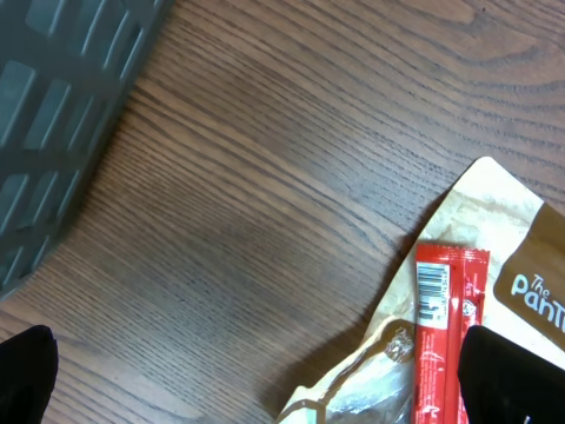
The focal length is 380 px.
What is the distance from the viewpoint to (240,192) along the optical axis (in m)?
0.225

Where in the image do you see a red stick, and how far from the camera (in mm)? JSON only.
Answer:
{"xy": [437, 318], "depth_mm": 202}

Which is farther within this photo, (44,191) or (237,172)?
(237,172)

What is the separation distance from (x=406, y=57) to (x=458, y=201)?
86 millimetres

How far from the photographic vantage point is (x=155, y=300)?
23.1 centimetres

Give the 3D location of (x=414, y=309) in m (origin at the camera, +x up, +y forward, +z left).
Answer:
(-0.052, 0.212, -0.071)

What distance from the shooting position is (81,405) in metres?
0.237

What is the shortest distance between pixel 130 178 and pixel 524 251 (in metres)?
0.224

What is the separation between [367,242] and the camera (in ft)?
0.748

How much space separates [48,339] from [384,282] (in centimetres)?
18.4

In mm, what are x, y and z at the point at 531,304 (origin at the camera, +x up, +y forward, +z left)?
(-48, 207, -128)

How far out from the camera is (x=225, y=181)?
224 millimetres

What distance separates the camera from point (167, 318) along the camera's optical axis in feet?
0.760

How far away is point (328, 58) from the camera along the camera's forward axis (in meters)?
0.219

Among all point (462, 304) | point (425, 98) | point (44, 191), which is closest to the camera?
point (44, 191)

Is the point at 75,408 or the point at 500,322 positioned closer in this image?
the point at 500,322

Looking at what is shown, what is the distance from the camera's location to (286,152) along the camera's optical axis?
0.733ft

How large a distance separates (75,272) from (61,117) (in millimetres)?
120
